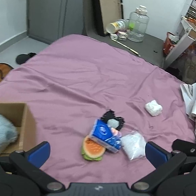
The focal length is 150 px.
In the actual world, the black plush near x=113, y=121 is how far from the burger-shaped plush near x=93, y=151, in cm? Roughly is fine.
9 cm
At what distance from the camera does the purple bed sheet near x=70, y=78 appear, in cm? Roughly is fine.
44 cm
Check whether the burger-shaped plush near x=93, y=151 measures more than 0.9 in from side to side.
yes
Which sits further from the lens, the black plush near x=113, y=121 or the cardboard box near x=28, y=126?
the black plush
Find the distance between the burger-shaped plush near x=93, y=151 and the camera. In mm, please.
299 mm
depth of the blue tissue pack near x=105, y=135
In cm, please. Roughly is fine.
31 cm
